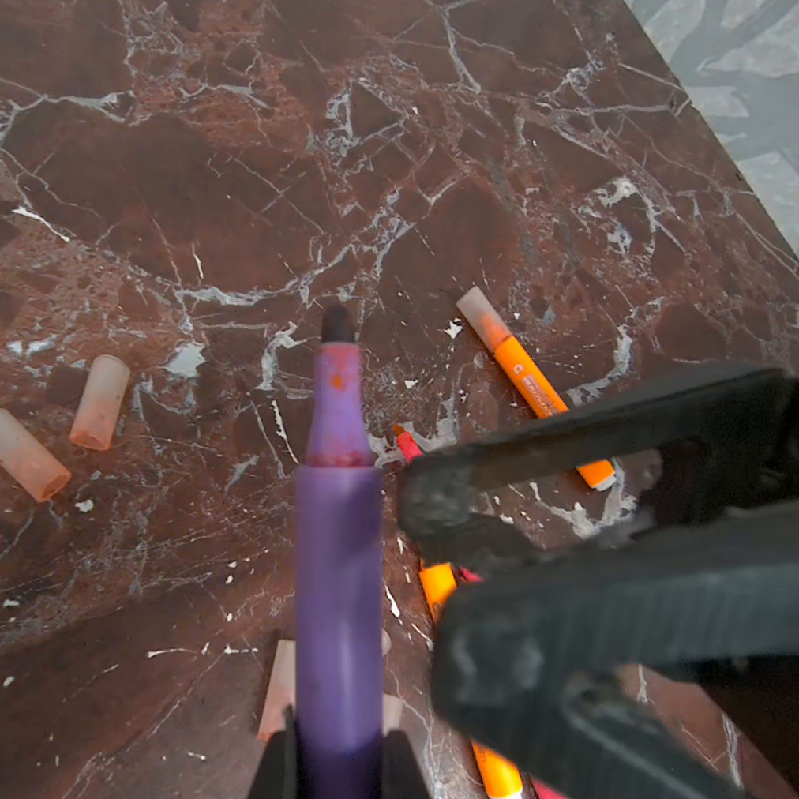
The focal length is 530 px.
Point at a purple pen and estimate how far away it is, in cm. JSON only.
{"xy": [339, 563], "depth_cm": 8.6}
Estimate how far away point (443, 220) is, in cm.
34.7
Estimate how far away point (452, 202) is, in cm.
35.6
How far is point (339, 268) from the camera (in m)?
0.305
